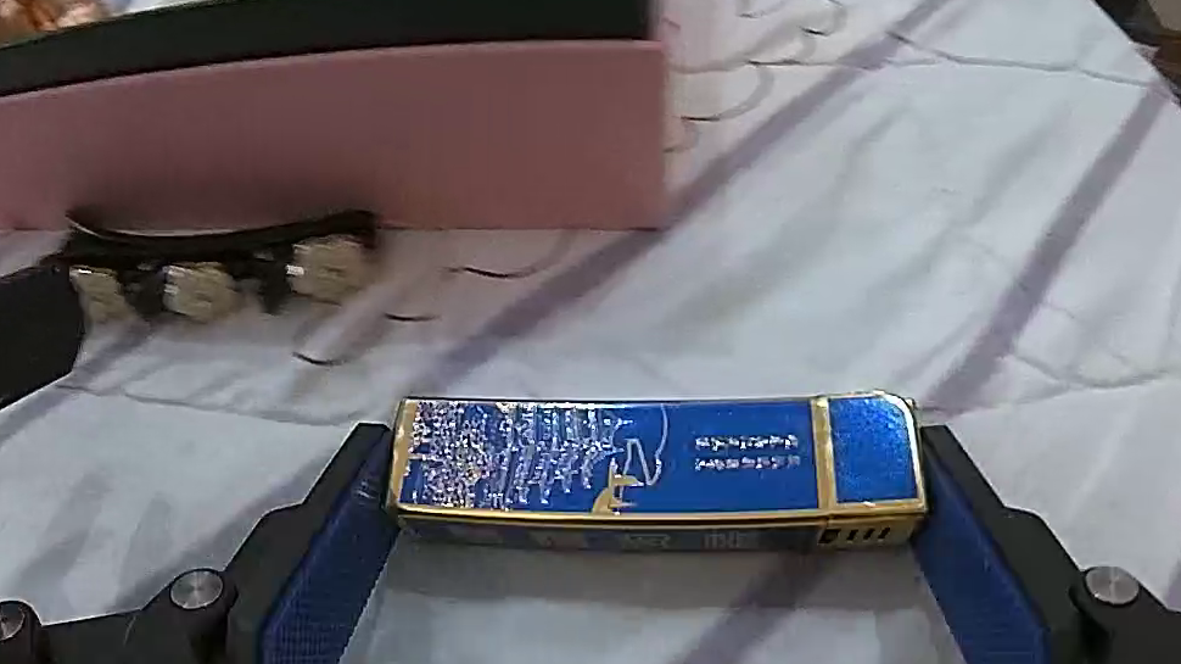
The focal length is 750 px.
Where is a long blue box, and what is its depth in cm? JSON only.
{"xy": [659, 474], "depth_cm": 10.3}
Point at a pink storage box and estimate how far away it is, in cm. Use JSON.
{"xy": [259, 145], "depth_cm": 13.5}
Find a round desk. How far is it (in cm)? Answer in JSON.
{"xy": [905, 163], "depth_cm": 16.2}
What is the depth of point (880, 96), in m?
0.176
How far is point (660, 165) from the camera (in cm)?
14.1
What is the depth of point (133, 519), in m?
0.111
